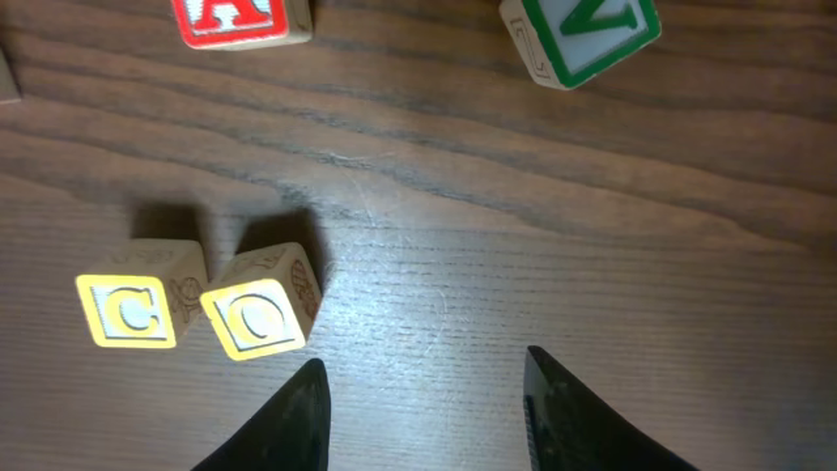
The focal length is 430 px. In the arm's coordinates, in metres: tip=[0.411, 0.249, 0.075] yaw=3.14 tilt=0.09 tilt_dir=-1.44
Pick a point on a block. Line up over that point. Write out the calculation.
Block: pixel (140, 288)
Spot straight below the gripper: (417, 253)
Error right in the image ≈ -0.094 m
Error up in the image ≈ 0.000 m
Image right, in the arm's axes = (cos(yaw), sin(yaw)) = (cos(3.14), sin(3.14)) = (-1.000, 0.002)
Image up, in the arm's axes = (-sin(yaw), cos(yaw)) = (-0.002, -1.000)
Move = error right × image right + error up × image up = -0.094 × (-1.000, 0.002) + 0.000 × (-0.002, -1.000) = (0.094, 0.000) m
Target = tip + move = (0.411, 0.249) + (0.094, 0.000) = (0.505, 0.249) m
Distance to move = √(0.094² + 0.000²) = 0.094 m
Lined up before the move (within 0.02 m)? 0.094 ≥ 0.02, so no
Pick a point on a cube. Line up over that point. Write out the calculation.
Cube: pixel (233, 25)
Spot straight below the gripper: (417, 253)
Error right in the image ≈ -0.049 m
Error up in the image ≈ 0.079 m
Image right, in the arm's axes = (cos(yaw), sin(yaw)) = (cos(3.14), sin(3.14)) = (-1.000, 0.002)
Image up, in the arm's axes = (-sin(yaw), cos(yaw)) = (-0.002, -1.000)
Move = error right × image right + error up × image up = -0.049 × (-1.000, 0.002) + 0.079 × (-0.002, -1.000) = (0.049, -0.079) m
Target = tip + move = (0.411, 0.249) + (0.049, -0.079) = (0.460, 0.170) m
Distance to move = √(0.049² + (-0.079)²) = 0.093 m
Lined up before the move (within 0.02 m)? 0.093 ≥ 0.02, so no
